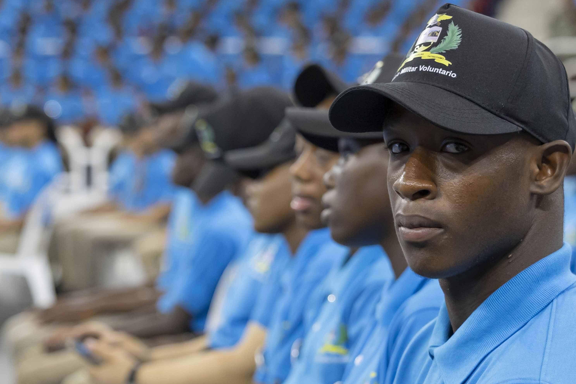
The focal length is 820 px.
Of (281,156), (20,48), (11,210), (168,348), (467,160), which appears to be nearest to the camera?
(467,160)

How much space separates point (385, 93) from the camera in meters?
0.94

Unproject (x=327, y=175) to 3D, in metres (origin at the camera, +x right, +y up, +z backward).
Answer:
(0.08, 0.03, -1.61)

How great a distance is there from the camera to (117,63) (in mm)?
10882

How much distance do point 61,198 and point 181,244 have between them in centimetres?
356

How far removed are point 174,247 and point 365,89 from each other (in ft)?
9.13

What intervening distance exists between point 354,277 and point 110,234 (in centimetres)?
387

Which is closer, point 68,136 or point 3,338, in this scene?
point 3,338

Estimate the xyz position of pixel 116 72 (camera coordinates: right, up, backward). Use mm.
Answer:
(-2158, 1498, -10249)

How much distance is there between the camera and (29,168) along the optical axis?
5604mm

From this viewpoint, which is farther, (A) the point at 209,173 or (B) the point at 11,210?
(B) the point at 11,210

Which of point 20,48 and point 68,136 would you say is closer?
point 68,136

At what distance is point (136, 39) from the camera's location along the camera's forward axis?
37.0 feet

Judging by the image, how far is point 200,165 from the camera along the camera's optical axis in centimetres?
346

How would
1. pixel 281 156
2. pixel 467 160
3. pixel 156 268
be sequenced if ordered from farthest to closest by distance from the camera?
1. pixel 156 268
2. pixel 281 156
3. pixel 467 160

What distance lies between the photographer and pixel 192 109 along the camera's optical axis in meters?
4.19

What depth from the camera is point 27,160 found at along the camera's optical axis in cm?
571

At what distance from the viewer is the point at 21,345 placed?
11.5ft

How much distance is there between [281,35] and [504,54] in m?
10.4

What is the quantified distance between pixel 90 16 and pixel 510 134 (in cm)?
1158

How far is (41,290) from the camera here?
5203 millimetres

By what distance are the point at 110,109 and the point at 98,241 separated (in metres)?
4.85

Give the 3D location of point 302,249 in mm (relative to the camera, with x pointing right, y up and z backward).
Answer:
(37, -146, -2089)
